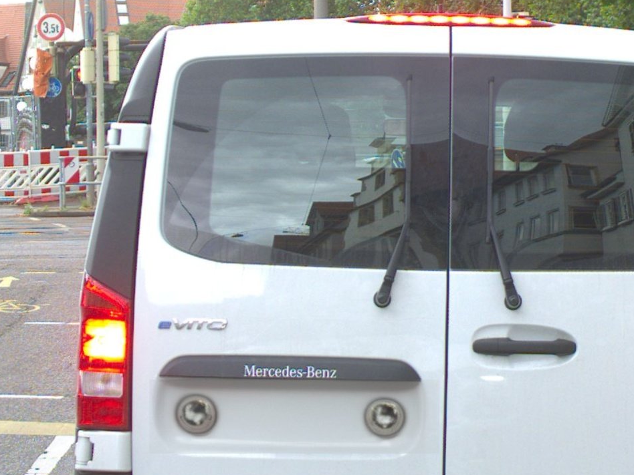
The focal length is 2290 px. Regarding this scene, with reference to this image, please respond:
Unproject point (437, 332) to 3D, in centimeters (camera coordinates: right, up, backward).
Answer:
(29, -22, -543)

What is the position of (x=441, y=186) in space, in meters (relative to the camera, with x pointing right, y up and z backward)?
(0.30, 0.12, -5.43)

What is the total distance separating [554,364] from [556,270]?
225 mm

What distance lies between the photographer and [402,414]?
543cm

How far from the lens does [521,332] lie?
5427 millimetres

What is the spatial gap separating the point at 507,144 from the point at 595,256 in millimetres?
344

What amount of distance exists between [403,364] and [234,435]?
1.42ft

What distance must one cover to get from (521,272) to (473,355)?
226 millimetres

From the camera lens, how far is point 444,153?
5495mm

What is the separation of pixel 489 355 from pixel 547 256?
33cm

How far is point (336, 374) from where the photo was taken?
5.46 meters

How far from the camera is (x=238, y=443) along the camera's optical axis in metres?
5.50

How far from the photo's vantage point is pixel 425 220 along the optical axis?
17.9ft

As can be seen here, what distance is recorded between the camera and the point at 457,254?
17.9 feet

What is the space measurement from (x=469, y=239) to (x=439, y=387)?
0.36 meters

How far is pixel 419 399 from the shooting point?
5.45m

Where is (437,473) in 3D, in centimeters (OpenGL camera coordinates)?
(29, -56, -545)

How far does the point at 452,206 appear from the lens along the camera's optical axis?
5.48m
